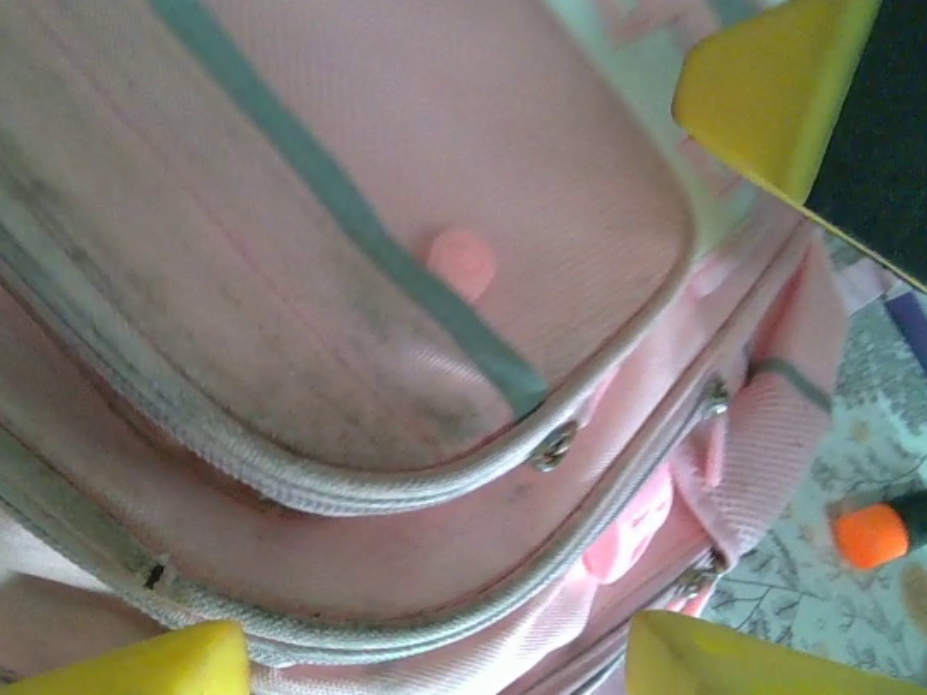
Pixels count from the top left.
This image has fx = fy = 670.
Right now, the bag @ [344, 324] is 2.3 in from the gripper tips.
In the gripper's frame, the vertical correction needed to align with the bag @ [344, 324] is 1.3 in up.
